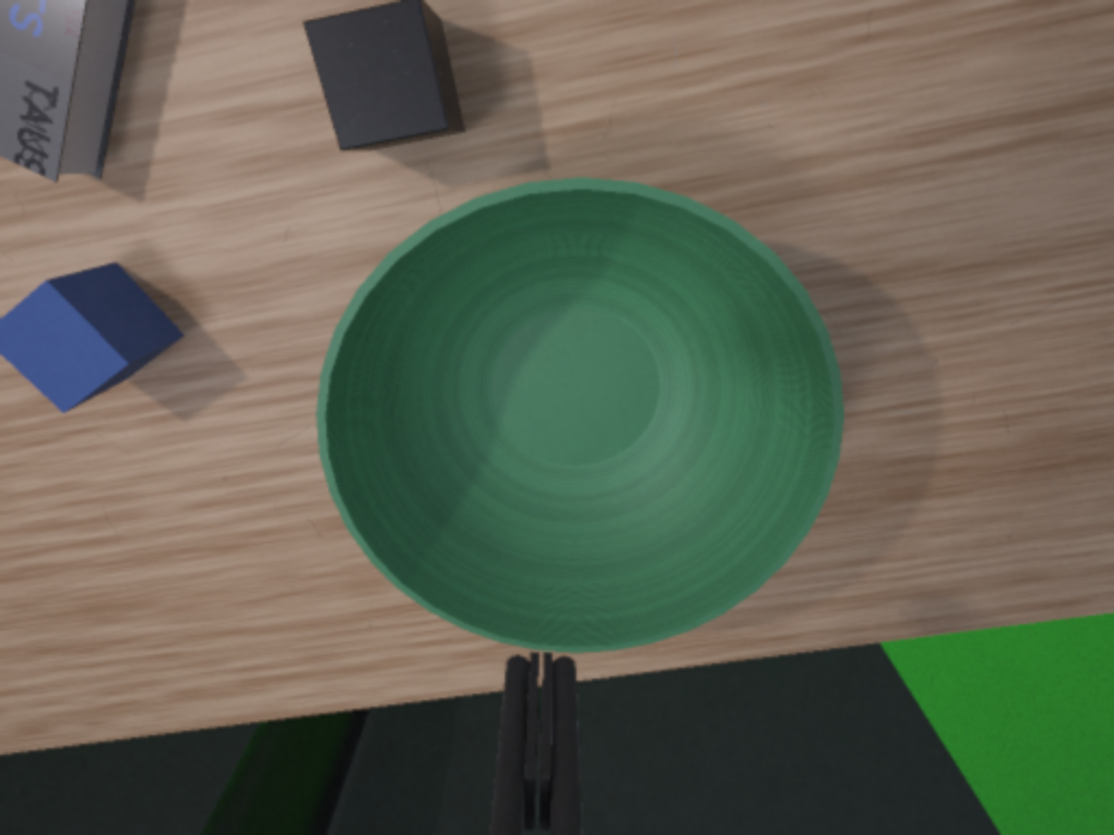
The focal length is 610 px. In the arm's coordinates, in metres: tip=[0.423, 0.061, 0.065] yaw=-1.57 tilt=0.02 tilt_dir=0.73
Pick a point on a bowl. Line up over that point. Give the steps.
Bowl: pixel (579, 416)
Spot straight below the gripper: (553, 401)
Error right in the image ≈ 0.012 m
Error up in the image ≈ -0.006 m
Image right, in the arm's axes = (cos(yaw), sin(yaw)) = (cos(-1.57), sin(-1.57)) = (0.001, -1.000)
Image up, in the arm's axes = (-sin(yaw), cos(yaw)) = (1.000, 0.001)
Move = error right · image right + error up · image up = 0.012 · (0.001, -1.000) + (-0.006) · (1.000, 0.001) = (-0.006, -0.012) m
Goal = tip + move = (0.423, 0.061) + (-0.006, -0.012) = (0.417, 0.049) m
Distance to move = √((-0.006)² + (-0.012)²) = 0.013 m
Lined up already (within 0.02 m)? 0.013 < 0.02, so yes
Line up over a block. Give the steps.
Block: pixel (386, 75)
Spot straight below the gripper: (553, 401)
Error right in the image ≈ -0.052 m
Error up in the image ≈ 0.116 m
Image right, in the arm's axes = (cos(yaw), sin(yaw)) = (cos(-1.57), sin(-1.57)) = (0.001, -1.000)
Image up, in the arm's axes = (-sin(yaw), cos(yaw)) = (1.000, 0.001)
Move = error right · image right + error up · image up = -0.052 · (0.001, -1.000) + 0.116 · (1.000, 0.001) = (0.116, 0.052) m
Goal = tip + move = (0.423, 0.061) + (0.116, 0.052) = (0.539, 0.113) m
Distance to move = √(0.116² + 0.052²) = 0.127 m
Lined up already (within 0.02 m)? 0.127 ≥ 0.02, so no
